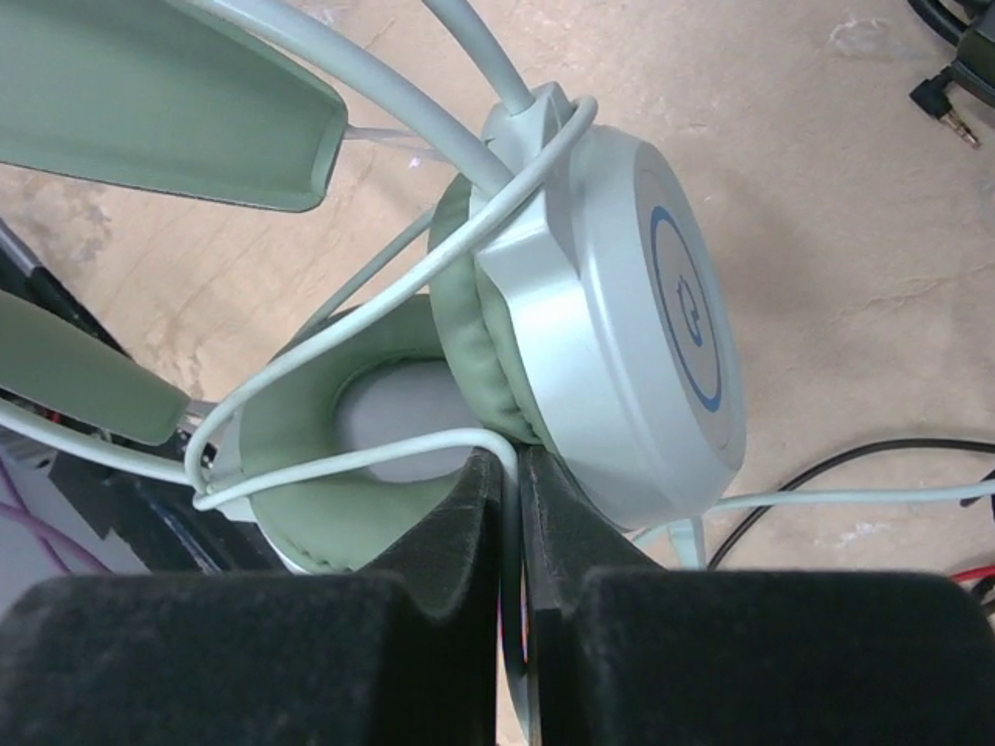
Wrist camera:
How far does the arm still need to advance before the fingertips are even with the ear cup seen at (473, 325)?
1.3cm
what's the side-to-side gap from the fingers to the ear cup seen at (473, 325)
left 0.8cm
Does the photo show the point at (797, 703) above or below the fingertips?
below
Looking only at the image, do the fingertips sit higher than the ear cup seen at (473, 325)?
no
